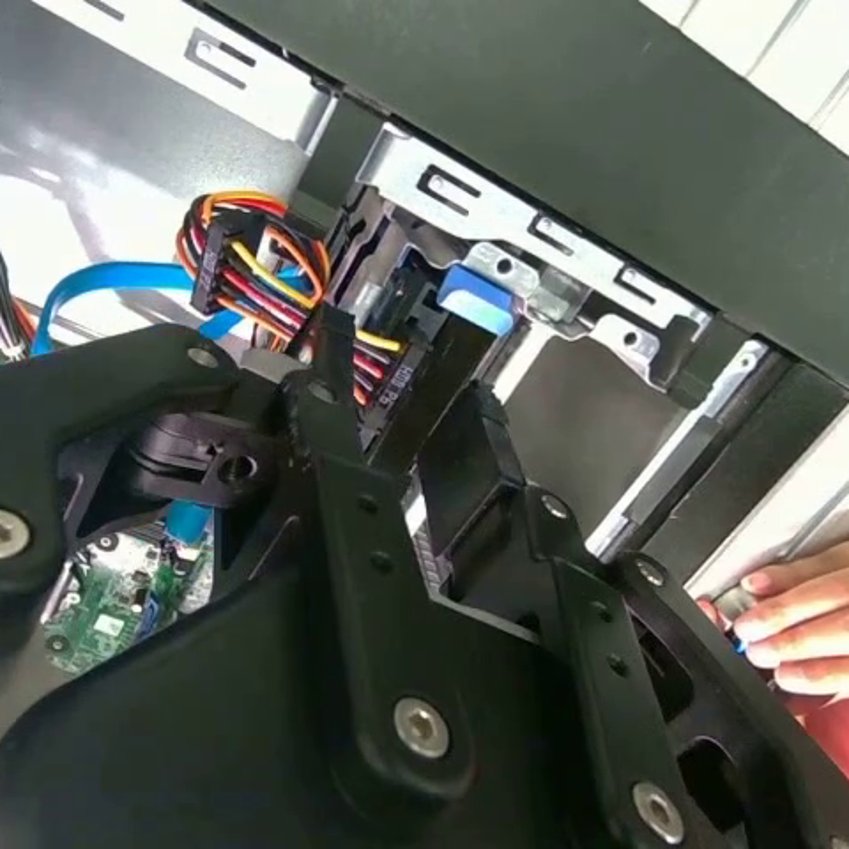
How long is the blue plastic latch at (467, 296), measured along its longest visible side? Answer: around 0.7 inches
